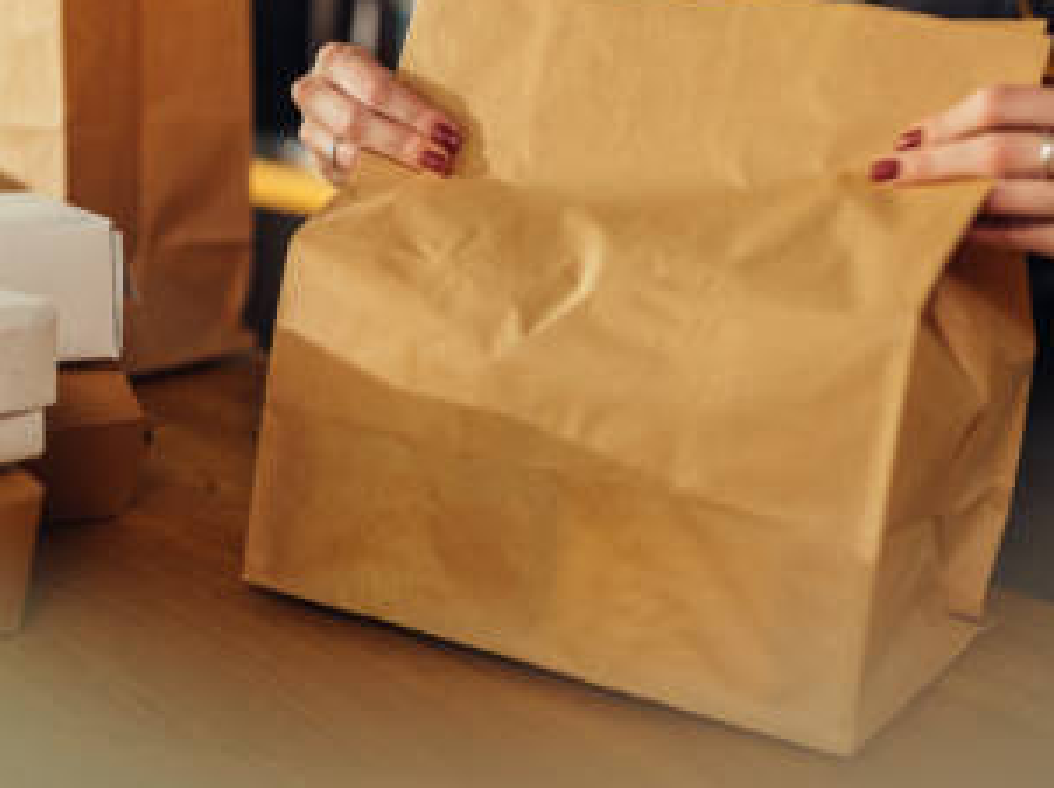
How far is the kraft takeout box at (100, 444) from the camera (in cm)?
87.0
